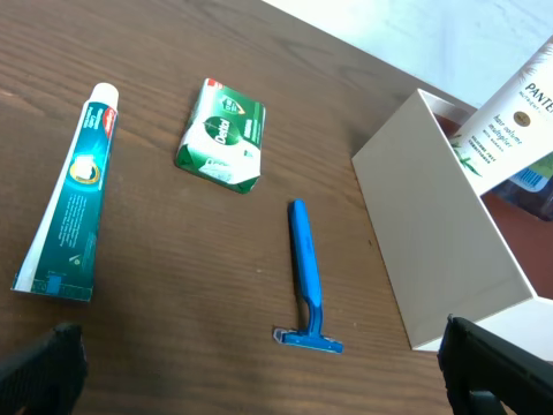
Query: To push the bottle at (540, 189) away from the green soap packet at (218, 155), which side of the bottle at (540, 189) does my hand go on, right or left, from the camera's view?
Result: Left
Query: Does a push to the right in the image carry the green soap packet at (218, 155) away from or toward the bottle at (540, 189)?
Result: Toward
